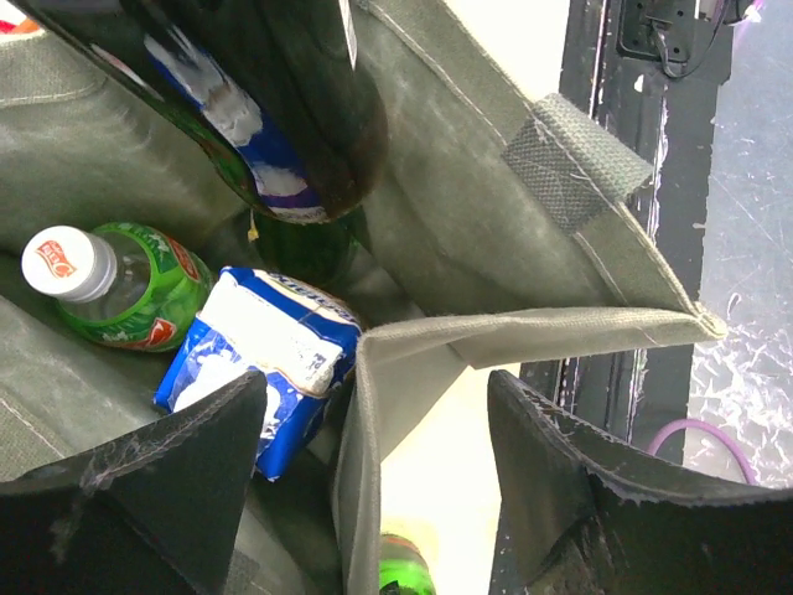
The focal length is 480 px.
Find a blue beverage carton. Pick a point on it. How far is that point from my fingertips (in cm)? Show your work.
Where the fingertips would meet: pixel (376, 383), depth ≈ 14.8 cm
Blue beverage carton: pixel (263, 321), depth ≈ 18.1 cm
Forward = object depth - fingertip depth = 18.1 - 14.8 = 3.3 cm
Right of the fingertips ≈ -4.4 cm
Down from the fingertips ≈ -1.7 cm
Total distance = √(forward² + right² + down²) = √(3.3² + (-4.4)² + (-1.7)²) = 5.8 cm
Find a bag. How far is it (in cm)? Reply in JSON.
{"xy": [497, 217], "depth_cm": 20.4}
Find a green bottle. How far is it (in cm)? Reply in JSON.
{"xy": [403, 567], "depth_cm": 32.7}
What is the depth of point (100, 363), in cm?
19.5
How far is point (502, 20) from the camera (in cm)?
46.8
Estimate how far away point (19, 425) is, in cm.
13.4
